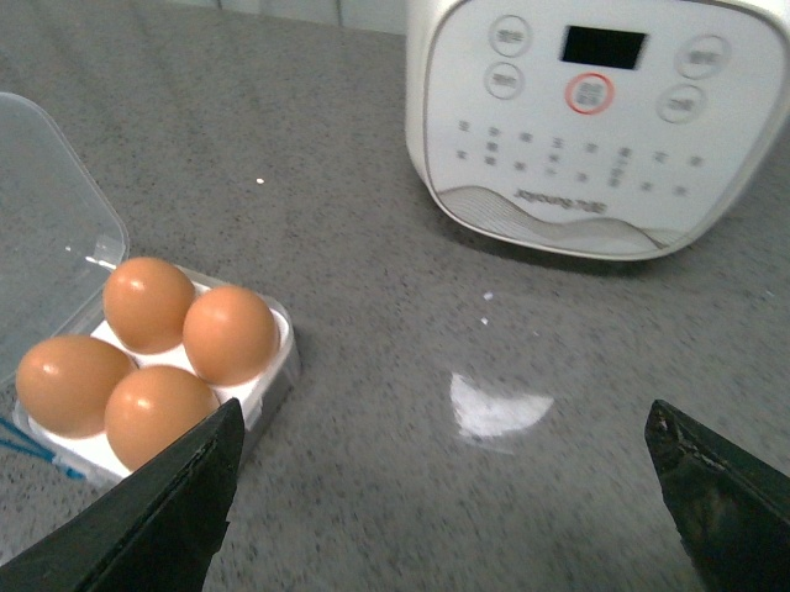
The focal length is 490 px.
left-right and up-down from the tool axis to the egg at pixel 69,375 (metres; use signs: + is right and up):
[-0.142, -0.056]
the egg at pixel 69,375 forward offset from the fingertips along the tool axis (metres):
0.082
